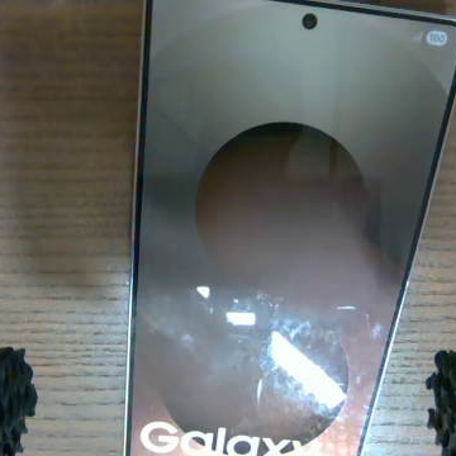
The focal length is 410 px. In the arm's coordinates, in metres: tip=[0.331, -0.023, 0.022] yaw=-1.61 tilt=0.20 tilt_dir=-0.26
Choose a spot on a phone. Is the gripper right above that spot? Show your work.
Phone: at (298, 94)
Where the gripper would land: (234, 325)
Offset right in the picture ≈ 0.015 m
Offset up in the picture ≈ 0.064 m
Picture right, in the arm's axes = (cos(yaw), sin(yaw)) = (cos(-1.61), sin(-1.61)) = (-0.039, -0.999)
Picture up, in the arm's axes = (-sin(yaw), cos(yaw)) = (0.999, -0.039)
Move = offset right × picture right + offset up × picture up = 0.015 × (-0.039, -0.999) + 0.064 × (0.999, -0.039) = (0.063, -0.017) m
Target = tip + move = (0.331, -0.023) + (0.063, -0.017) = (0.394, -0.040) m
Distance to move = √(0.063² + (-0.017)²) = 0.065 m
Lined up (within 0.02 m)? 0.065 ≥ 0.02, so no
